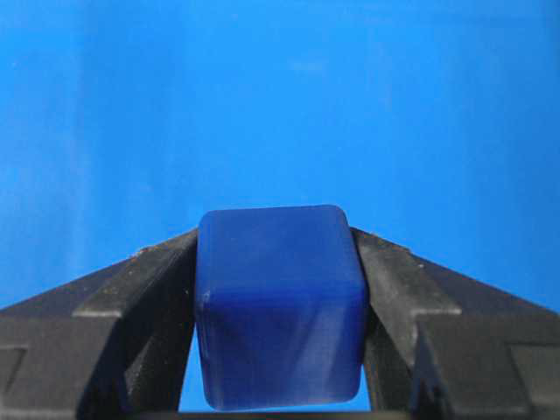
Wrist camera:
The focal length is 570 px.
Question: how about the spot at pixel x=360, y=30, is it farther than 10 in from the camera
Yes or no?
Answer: Yes.

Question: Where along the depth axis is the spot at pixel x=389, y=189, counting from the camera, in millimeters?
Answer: Roughly 413 mm.

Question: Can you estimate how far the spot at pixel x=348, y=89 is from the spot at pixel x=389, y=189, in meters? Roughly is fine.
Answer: Roughly 0.08 m.

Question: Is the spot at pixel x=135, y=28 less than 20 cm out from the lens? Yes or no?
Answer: No.

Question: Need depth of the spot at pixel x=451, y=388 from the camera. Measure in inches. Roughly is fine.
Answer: Roughly 3 in.

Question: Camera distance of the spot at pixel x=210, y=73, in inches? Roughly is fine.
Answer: Roughly 17 in.

